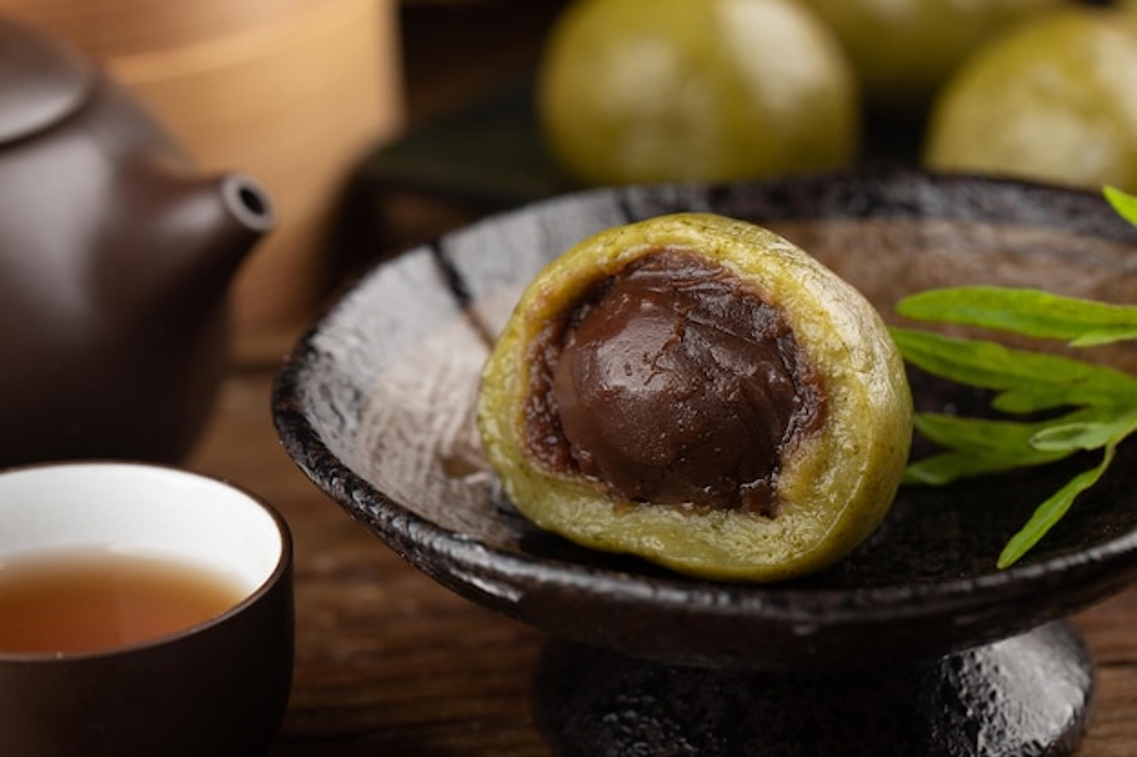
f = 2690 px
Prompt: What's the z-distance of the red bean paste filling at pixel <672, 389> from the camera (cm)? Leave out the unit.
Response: 36.5

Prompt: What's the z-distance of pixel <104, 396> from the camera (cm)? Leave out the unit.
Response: 43.7

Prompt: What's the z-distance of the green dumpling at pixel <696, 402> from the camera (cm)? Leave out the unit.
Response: 36.5

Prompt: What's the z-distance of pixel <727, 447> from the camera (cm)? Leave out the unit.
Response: 36.5

